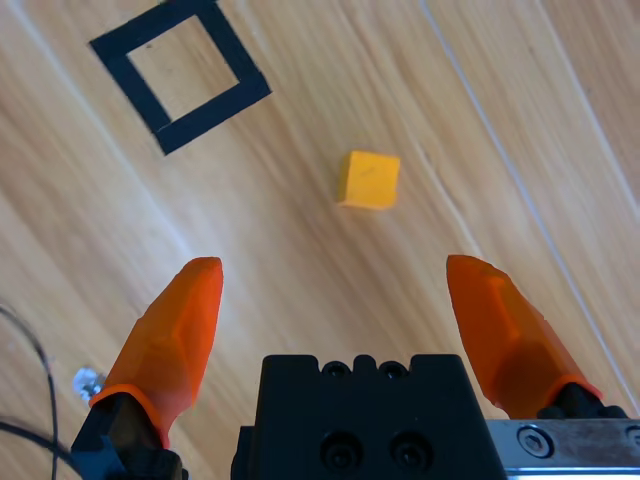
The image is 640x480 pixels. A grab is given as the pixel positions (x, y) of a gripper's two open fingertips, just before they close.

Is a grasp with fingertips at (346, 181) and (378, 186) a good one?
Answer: No

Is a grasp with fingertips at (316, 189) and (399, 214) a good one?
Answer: Yes

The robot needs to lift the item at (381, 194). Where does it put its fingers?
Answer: [[326, 179], [397, 188]]

